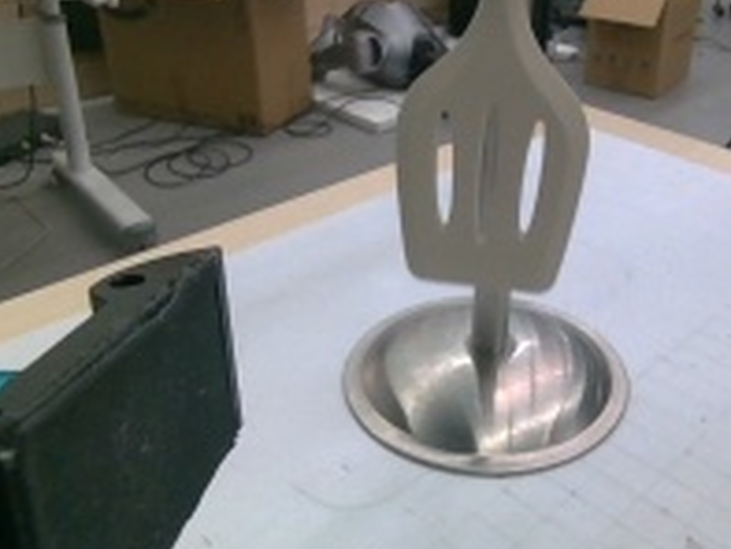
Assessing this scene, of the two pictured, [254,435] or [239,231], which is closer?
[254,435]

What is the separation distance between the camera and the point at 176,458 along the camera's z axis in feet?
0.275

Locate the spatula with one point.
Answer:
(491, 172)

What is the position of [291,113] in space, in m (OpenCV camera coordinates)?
(-0.216, -0.501, 2.558)

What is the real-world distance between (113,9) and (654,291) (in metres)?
2.260

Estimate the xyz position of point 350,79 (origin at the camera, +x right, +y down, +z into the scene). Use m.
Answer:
(-0.039, -0.657, 2.746)

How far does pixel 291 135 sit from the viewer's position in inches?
96.55

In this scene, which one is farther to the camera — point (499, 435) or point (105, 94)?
point (105, 94)

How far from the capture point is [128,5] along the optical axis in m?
2.396

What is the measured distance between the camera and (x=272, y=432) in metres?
0.400

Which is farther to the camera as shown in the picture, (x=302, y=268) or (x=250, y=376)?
(x=302, y=268)

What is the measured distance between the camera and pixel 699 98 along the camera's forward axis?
9.148ft

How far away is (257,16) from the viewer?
90.88 inches

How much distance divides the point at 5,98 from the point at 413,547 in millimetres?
2481

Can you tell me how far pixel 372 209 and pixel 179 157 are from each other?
180.1 centimetres

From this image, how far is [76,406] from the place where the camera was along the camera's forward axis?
67mm

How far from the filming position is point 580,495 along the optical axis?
0.351 m

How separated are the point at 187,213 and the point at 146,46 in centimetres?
71.8
